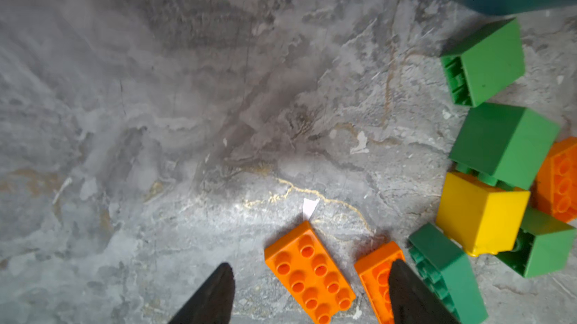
Input: Current distance from fingertips to the flat oblong orange plastic brick? Answer in mm. Just the number.
Output: 55
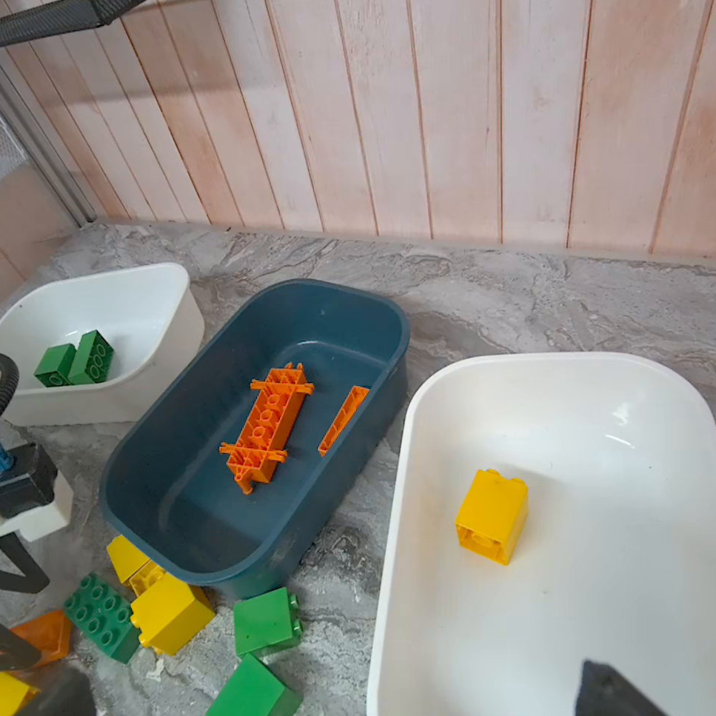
Input: Current distance from fingertips to the lone yellow brick? Answer in mm. Just the number.
Output: 227
